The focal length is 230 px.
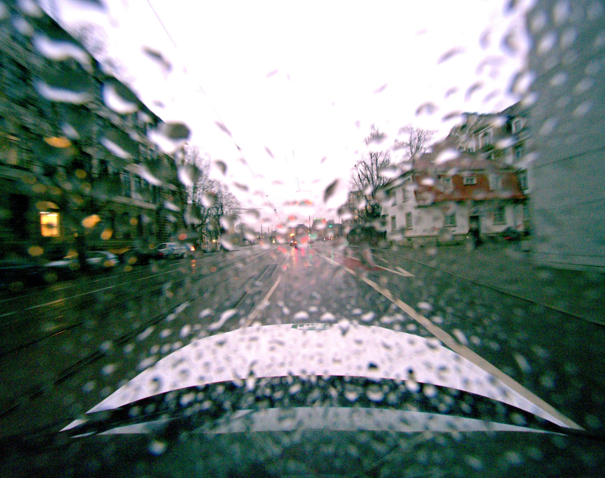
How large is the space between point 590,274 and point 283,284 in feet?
31.5

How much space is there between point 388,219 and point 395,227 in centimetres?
187

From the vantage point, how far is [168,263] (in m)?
21.0

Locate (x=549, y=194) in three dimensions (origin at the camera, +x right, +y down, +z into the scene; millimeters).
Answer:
(8955, -1576, 8355)

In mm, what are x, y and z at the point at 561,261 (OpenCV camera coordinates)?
(9089, 846, 8075)

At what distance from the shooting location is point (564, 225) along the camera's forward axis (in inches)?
312

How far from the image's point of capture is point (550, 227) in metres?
8.37

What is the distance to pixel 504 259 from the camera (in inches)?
432

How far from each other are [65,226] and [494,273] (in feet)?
94.2

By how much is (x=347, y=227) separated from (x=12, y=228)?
123 ft

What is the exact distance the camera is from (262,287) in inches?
285

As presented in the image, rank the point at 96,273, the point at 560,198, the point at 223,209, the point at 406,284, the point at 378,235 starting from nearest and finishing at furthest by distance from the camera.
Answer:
the point at 406,284 < the point at 560,198 < the point at 96,273 < the point at 378,235 < the point at 223,209

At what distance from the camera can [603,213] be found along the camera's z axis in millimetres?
6936

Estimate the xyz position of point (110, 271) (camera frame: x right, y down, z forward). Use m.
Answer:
(-12.98, 2.21, 14.98)

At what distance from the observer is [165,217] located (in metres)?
32.7

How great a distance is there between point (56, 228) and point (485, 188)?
131 feet

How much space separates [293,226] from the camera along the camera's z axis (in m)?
55.4

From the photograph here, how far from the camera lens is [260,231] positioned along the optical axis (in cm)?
3168

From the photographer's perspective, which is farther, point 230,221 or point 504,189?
point 230,221

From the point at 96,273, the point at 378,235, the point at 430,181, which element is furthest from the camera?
the point at 378,235

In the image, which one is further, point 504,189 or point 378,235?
point 378,235

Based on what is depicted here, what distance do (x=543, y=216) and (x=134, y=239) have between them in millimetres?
34379

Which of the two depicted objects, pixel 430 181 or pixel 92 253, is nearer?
pixel 92 253
